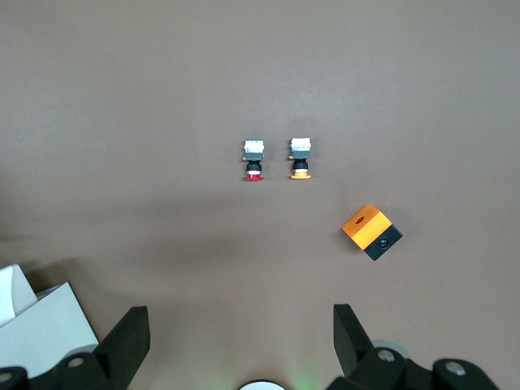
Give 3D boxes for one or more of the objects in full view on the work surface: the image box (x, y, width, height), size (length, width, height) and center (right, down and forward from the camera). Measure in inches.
- orange and black box: [342, 204, 60, 56], [2.9, 2.8, 3.0], [8.3, 2.6, 23.8] in
- yellow push button switch: [342, 204, 50, 46], [2.8, 1.7, 3.0], [7.8, 2.2, 23.7] in

